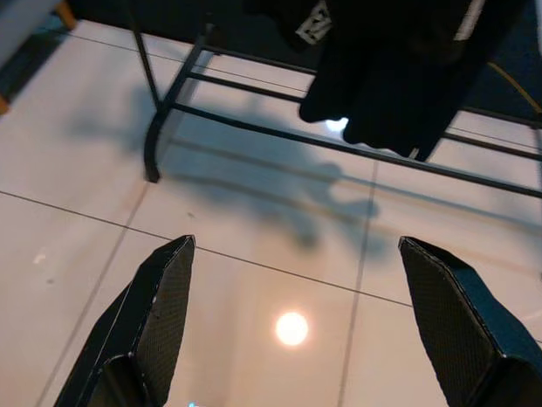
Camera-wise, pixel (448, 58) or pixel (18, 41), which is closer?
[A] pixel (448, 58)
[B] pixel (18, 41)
[A] pixel (448, 58)
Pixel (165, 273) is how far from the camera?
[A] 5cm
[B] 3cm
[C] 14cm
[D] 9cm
[D] 9cm
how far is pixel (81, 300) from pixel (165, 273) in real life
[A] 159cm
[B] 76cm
[B] 76cm
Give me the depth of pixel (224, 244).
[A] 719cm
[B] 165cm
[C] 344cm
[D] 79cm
[D] 79cm
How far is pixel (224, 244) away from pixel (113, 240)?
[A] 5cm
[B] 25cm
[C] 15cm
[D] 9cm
[B] 25cm
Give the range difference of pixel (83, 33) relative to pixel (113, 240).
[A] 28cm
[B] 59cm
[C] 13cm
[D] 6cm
[A] 28cm
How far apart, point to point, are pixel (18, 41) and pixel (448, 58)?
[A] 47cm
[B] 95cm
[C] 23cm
[B] 95cm
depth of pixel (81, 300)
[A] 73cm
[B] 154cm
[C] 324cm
[A] 73cm
